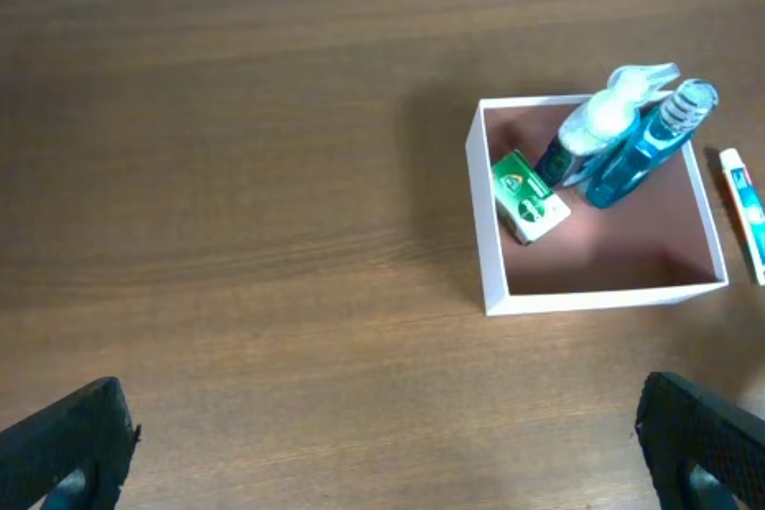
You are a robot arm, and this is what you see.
the teal bottle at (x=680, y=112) L/R of the fingertips - right
end effector to the teal bottle axial - 345 millimetres
